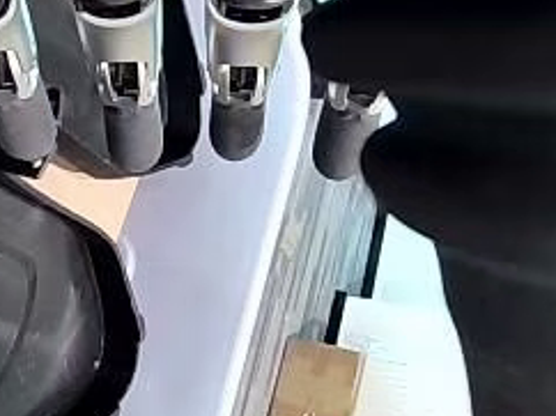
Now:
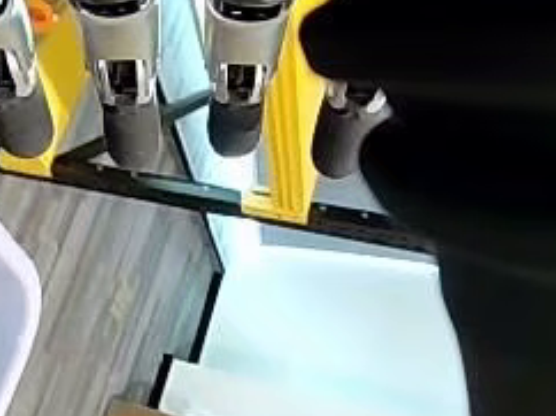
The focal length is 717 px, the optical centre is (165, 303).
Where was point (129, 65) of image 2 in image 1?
on the gripper
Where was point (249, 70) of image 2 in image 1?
on the gripper
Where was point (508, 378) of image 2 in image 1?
on the gripper
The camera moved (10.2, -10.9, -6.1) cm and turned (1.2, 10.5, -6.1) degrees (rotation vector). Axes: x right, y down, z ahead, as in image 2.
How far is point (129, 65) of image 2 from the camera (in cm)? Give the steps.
In image 1: it moves with the camera, so can't triangulate
Depth ~ 16.0 cm
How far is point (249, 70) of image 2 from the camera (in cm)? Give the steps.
In image 1: it moves with the camera, so can't triangulate
Depth ~ 15.7 cm
